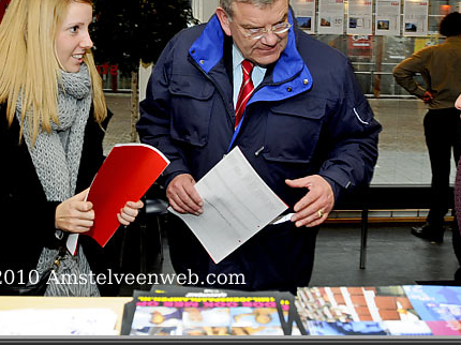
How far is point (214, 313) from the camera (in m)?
1.07
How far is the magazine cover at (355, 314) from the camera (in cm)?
111.6
